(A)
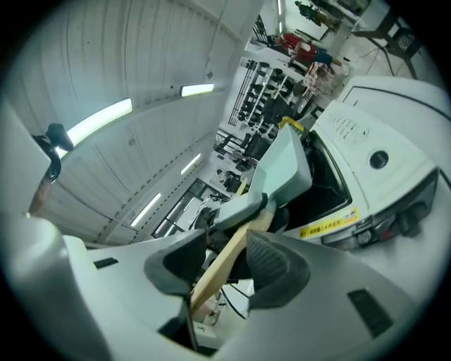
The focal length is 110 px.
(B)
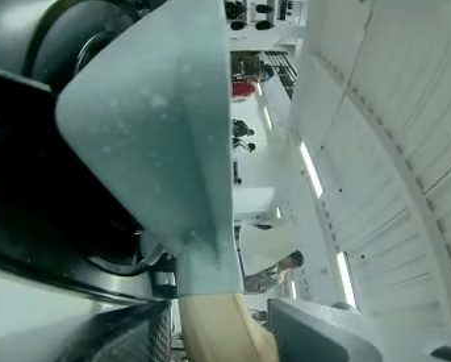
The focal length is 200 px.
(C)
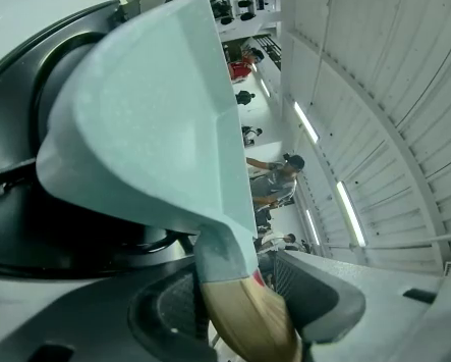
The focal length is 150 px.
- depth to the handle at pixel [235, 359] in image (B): 0.06 m.
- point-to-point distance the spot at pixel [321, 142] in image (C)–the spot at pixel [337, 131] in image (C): 0.72 m.
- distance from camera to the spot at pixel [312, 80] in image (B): 3.51 m.
